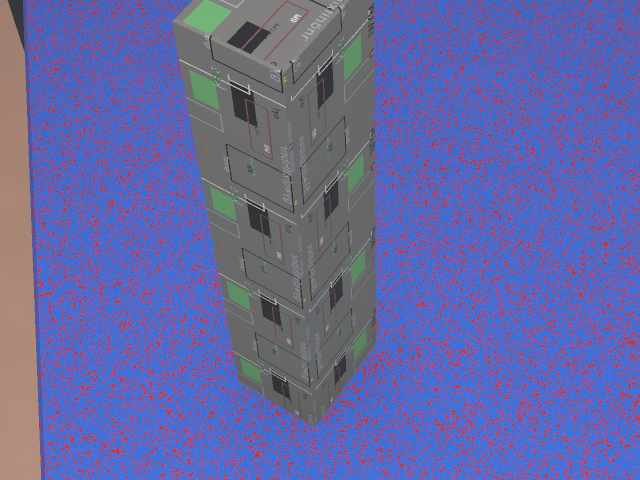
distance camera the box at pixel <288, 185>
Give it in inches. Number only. 14.9
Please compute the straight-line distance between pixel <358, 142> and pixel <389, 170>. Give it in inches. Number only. 6.7
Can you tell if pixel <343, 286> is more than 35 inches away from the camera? no
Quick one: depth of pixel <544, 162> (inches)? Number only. 22.6
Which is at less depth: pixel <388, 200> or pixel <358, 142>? pixel <358, 142>
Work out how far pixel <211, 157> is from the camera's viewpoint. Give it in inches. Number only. 15.5
